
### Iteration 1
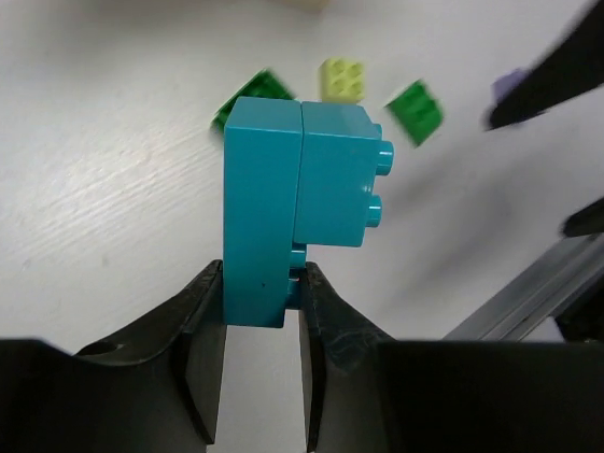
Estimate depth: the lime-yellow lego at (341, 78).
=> 343 mm
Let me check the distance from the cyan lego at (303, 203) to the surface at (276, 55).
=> 268 mm
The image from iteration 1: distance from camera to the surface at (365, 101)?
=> 372 mm
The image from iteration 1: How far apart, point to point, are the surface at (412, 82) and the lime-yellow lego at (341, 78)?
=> 85 mm

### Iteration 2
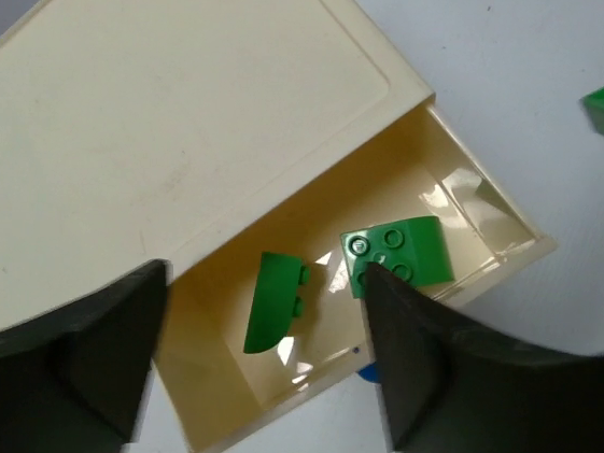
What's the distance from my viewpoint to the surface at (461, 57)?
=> 392 mm
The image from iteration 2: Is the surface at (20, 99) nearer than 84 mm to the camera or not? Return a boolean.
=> false

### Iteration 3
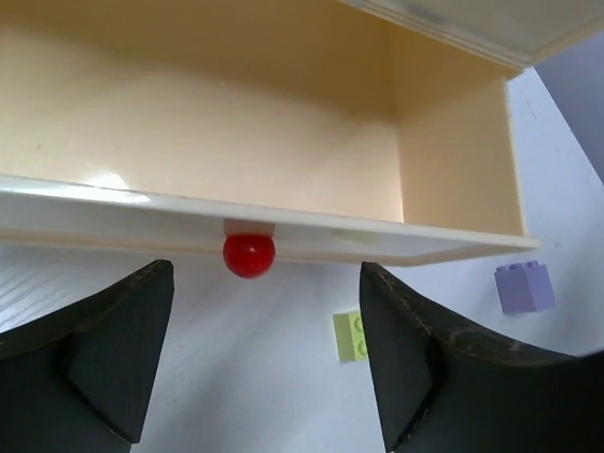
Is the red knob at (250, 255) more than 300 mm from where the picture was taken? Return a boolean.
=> false
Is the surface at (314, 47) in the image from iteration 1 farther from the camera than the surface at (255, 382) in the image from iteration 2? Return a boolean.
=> true
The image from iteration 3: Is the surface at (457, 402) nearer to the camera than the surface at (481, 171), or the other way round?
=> the surface at (457, 402)
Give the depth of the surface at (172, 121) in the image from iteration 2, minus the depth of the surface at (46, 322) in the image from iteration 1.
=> -91 mm
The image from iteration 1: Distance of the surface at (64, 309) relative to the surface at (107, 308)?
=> 27 mm
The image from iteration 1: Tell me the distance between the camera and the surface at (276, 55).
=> 345 mm
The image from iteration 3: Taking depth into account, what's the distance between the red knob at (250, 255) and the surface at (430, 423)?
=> 84 mm
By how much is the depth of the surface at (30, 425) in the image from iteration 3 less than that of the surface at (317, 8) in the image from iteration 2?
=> 104 mm
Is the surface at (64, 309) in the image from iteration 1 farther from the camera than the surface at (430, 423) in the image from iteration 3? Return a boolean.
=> true
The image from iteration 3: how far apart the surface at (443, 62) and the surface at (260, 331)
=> 191 mm
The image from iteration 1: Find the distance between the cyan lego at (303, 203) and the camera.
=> 114 mm
